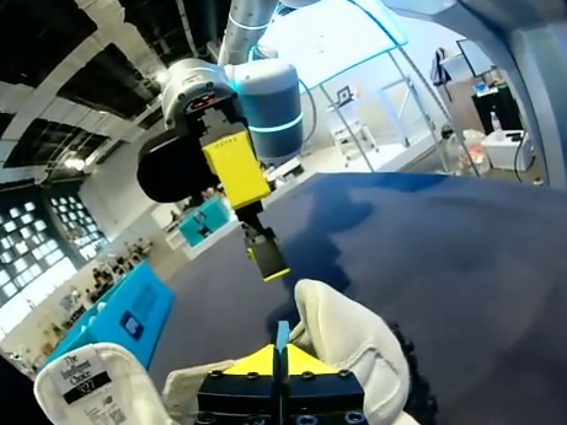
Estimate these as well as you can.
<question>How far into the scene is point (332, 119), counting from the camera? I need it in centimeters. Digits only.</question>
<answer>382</answer>
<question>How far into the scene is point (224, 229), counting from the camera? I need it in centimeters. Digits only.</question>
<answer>151</answer>
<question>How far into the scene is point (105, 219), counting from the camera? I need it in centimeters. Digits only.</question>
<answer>671</answer>
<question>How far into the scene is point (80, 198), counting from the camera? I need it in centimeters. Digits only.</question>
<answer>655</answer>
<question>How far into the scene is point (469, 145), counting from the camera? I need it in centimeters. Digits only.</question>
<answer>173</answer>
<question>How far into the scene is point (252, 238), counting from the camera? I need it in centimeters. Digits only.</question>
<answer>23</answer>
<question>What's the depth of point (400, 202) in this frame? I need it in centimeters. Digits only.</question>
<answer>41</answer>
